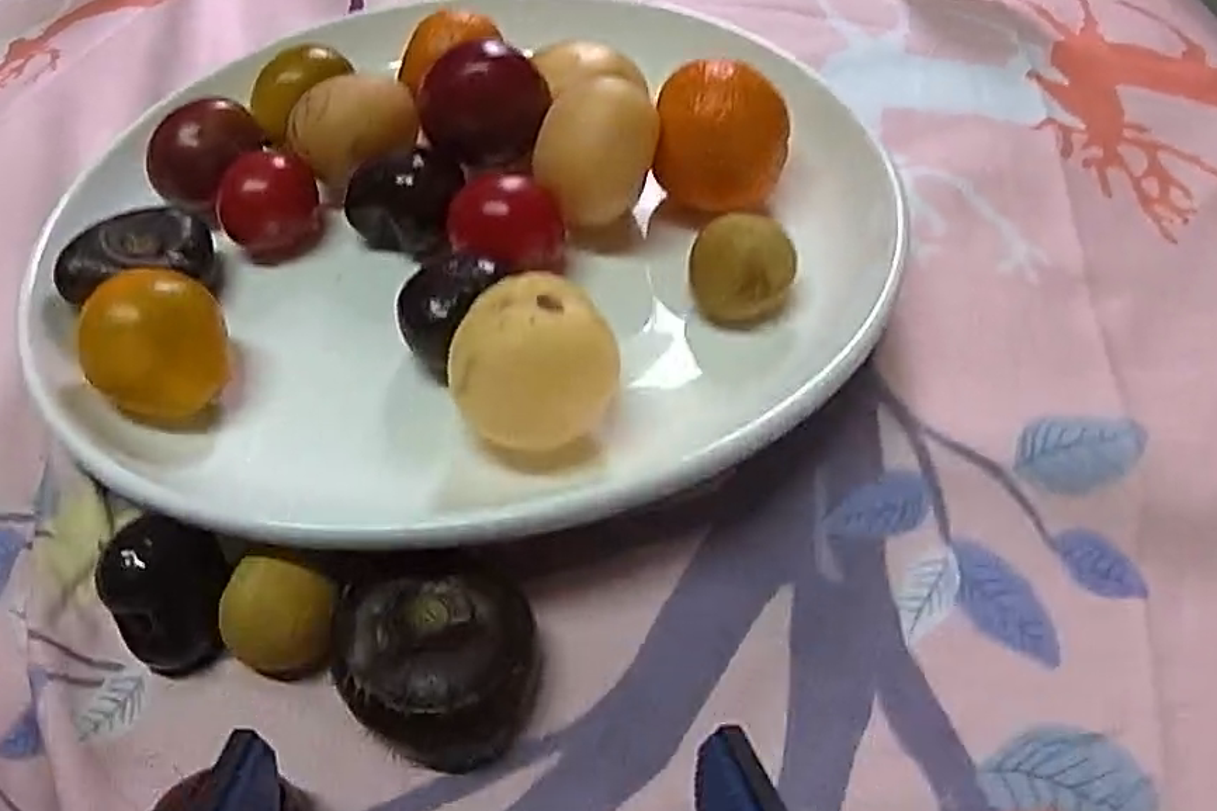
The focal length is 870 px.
[request] Tell me the width of the dark brown round fruit near <436, 652> in the real world. In m, please. Roughly is fine.
[reply] 0.04 m.
[request] Width across the pale yellow fruit near <538, 354>, please. In m, please. Roughly is fine.
[reply] 0.04 m.
[request] I want the one farther from the camera, the dark red fruit near <484, 100> or the pale yellow fruit near <538, 354>.
[reply] The dark red fruit.
